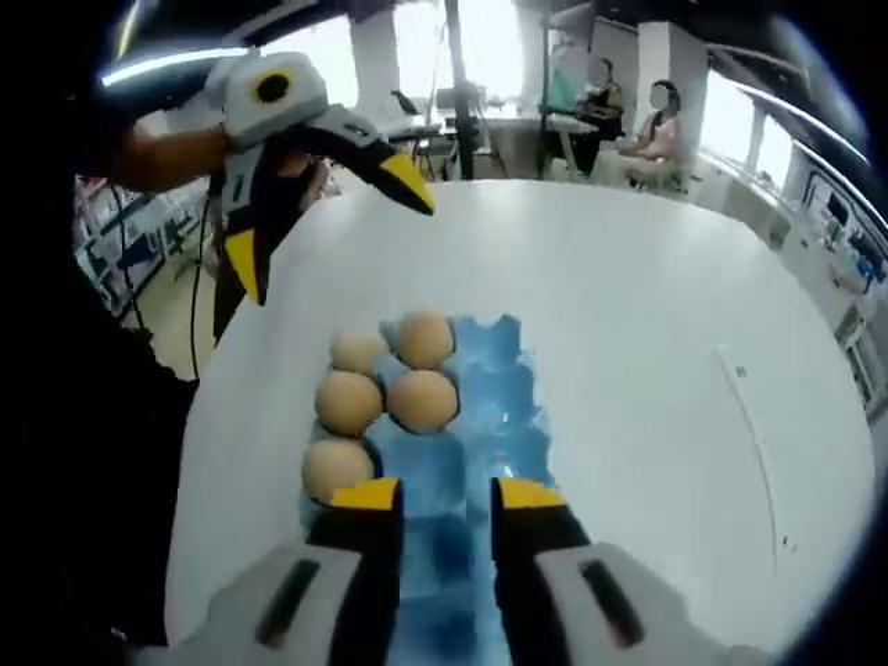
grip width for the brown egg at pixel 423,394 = 0.040 meters.
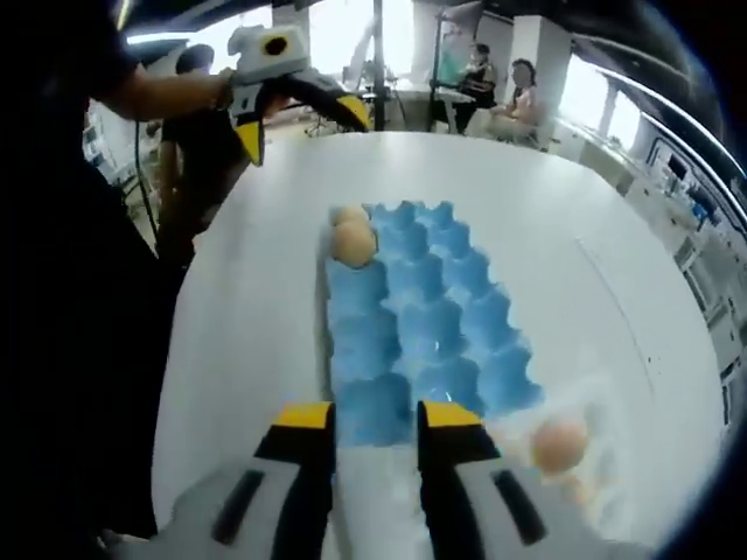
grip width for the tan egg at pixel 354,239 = 0.037 meters.
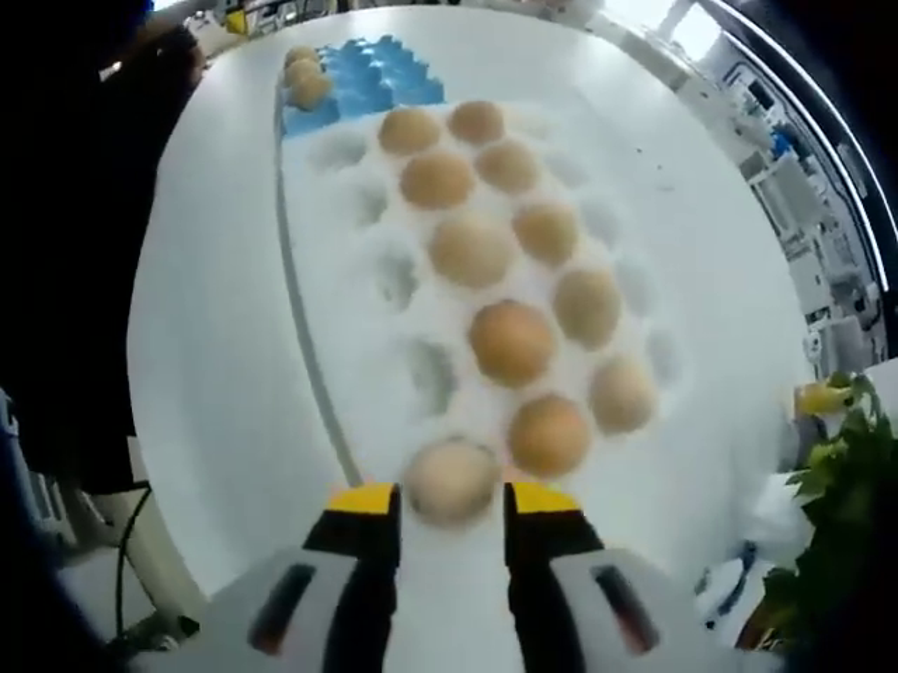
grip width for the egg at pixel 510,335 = 0.037 meters.
